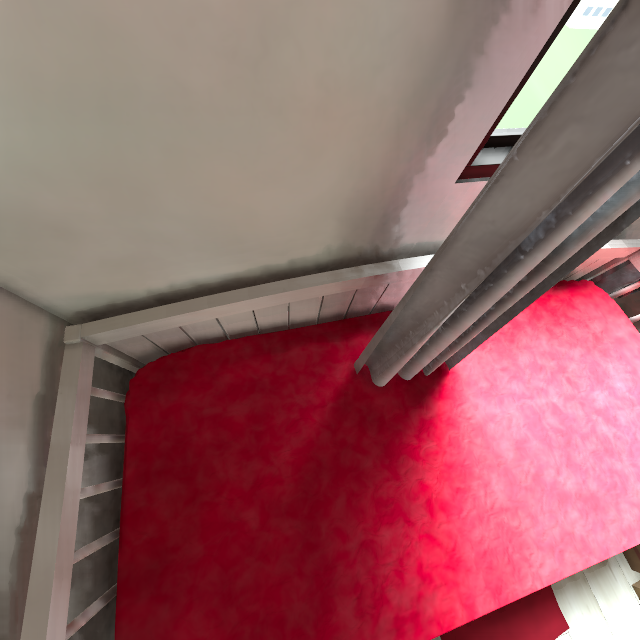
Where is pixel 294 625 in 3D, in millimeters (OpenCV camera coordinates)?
(-60, 721, 626)

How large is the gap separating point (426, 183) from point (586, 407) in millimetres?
978

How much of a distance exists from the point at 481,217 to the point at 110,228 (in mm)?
655

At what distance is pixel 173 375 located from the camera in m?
0.82

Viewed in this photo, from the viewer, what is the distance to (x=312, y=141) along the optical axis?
451 mm

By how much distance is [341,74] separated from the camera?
0.37m

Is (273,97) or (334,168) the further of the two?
(334,168)

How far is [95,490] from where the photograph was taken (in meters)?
0.65

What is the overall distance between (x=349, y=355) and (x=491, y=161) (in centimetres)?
64.2

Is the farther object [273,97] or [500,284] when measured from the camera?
[500,284]

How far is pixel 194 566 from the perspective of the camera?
65.0 cm

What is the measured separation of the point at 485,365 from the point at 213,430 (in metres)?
0.93

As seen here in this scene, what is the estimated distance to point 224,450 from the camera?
0.76 meters

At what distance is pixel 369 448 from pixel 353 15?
2.956ft

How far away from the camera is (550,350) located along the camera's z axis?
1.00 meters

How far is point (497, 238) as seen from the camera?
1.281 ft

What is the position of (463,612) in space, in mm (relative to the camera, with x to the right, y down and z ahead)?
(361, 737, 668)

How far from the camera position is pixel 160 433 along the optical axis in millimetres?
757

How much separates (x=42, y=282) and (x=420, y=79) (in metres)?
0.85

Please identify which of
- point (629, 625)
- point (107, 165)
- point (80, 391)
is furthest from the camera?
point (629, 625)

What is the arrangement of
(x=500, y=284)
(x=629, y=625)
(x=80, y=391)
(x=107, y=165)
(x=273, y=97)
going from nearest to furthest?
(x=273, y=97) < (x=107, y=165) < (x=500, y=284) < (x=80, y=391) < (x=629, y=625)

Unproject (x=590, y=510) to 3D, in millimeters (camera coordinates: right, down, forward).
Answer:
(809, 570, 793)

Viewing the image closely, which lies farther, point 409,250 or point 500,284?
point 409,250
